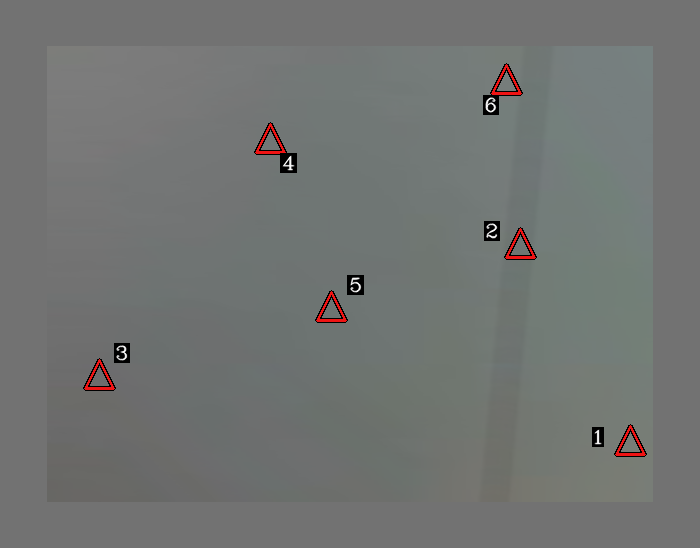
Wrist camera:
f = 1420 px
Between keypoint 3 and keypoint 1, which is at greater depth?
keypoint 1
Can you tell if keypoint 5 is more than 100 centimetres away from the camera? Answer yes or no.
No
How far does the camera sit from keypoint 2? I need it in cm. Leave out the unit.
56
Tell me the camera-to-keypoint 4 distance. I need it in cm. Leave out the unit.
46
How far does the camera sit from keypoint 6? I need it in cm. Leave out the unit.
54
